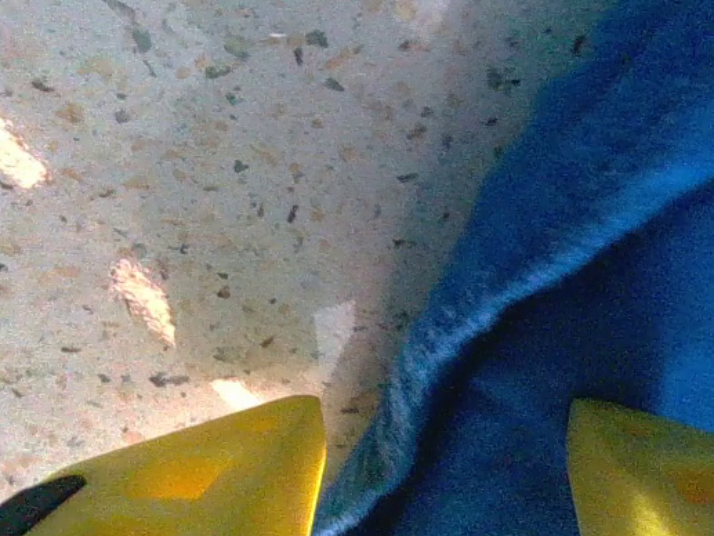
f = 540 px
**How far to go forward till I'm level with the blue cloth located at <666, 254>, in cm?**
1.8 cm forward.

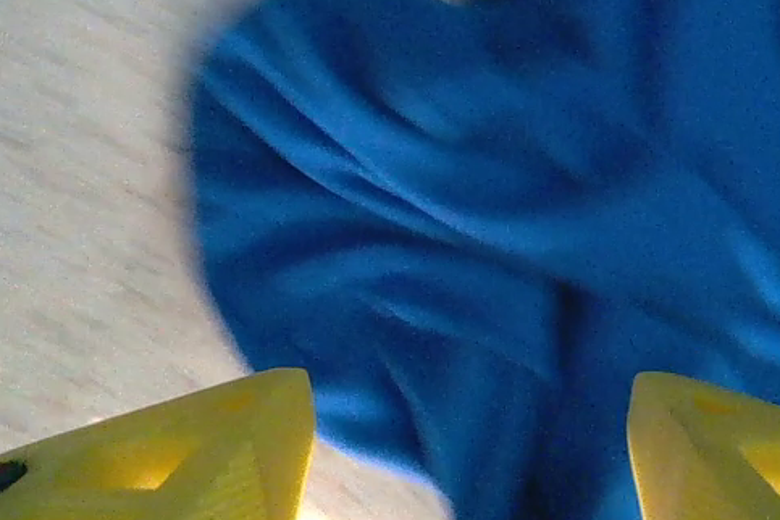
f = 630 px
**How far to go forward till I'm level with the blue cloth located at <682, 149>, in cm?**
12.4 cm forward.

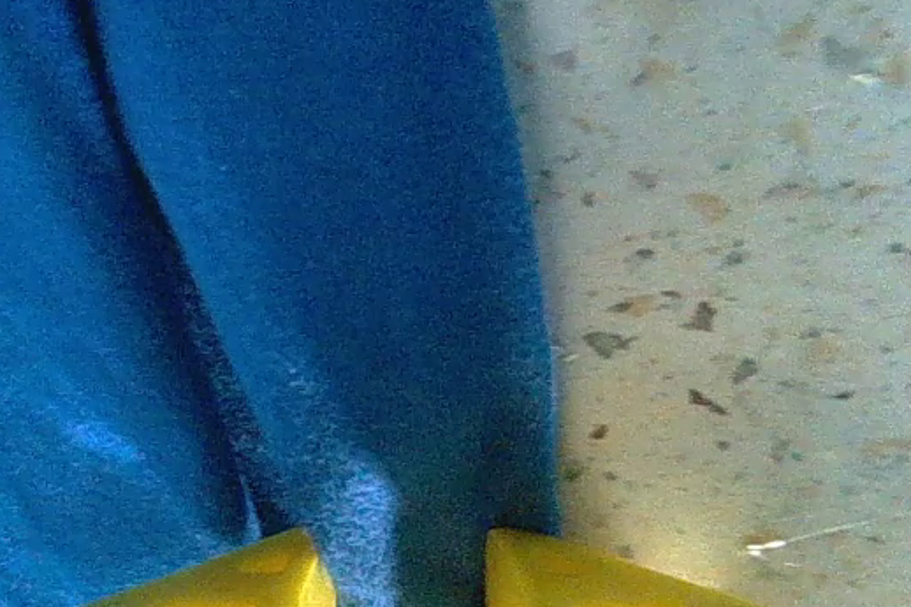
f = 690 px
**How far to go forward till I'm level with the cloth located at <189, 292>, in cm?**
0.9 cm forward.

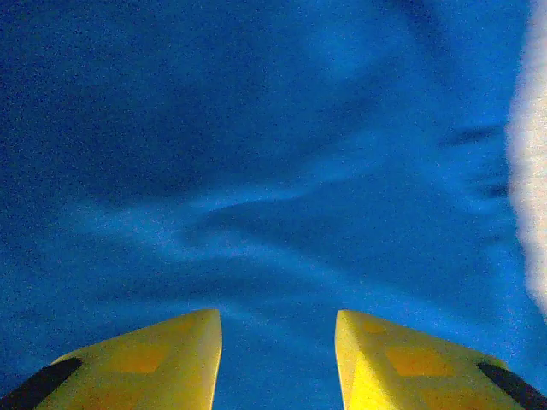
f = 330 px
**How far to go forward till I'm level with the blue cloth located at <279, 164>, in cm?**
6.9 cm forward.

